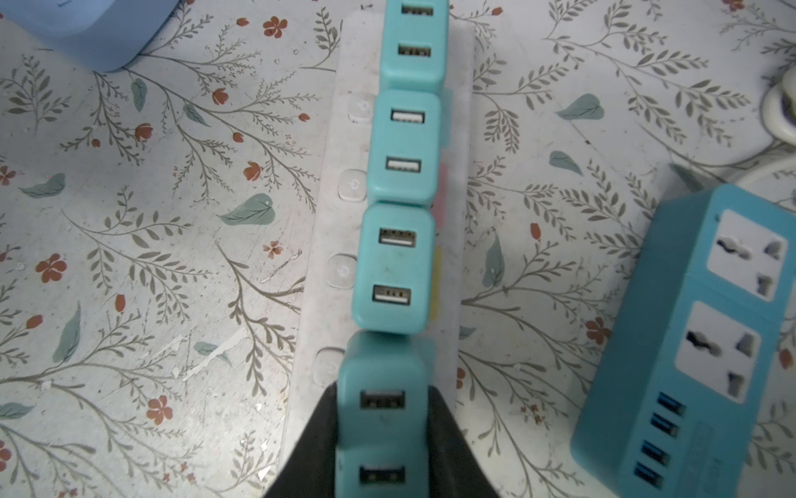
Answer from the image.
If the aim is to nudge the white power strip @ <327, 327> so it ends up further from the teal power strip @ <673, 401>, should the gripper contact the white power strip @ <327, 327> on its right or left side from the camera's perspective?
right
Which object has less sideways clearance from the picture's left border, the teal power strip @ <673, 401> or the teal socket block @ <396, 239>?
the teal socket block
If you slide a card upward over the picture from the bottom, which of the teal power strip @ <673, 401> or the free teal socket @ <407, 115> disappears sooner?
the teal power strip
